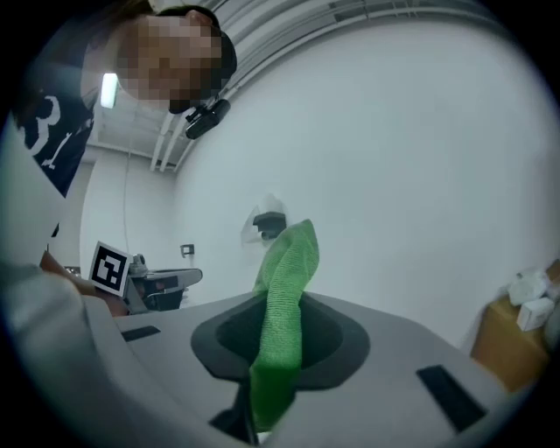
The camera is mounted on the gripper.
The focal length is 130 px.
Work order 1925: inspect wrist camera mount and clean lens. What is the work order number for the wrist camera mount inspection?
The work order number is 1925.
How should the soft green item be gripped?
Pinch it gently between the fingers.
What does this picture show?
A wide-angle view in a white-walled room shows a gripper at a pale surface with a green fabric item, while a person in a dark cap and a dark shirt with white lettering leans in at the left.
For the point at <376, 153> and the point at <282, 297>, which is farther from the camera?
the point at <376, 153>
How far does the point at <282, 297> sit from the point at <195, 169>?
197.1 centimetres
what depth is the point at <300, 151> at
57.5 centimetres
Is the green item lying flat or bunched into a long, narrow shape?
It is bunched into a long, narrow shape.
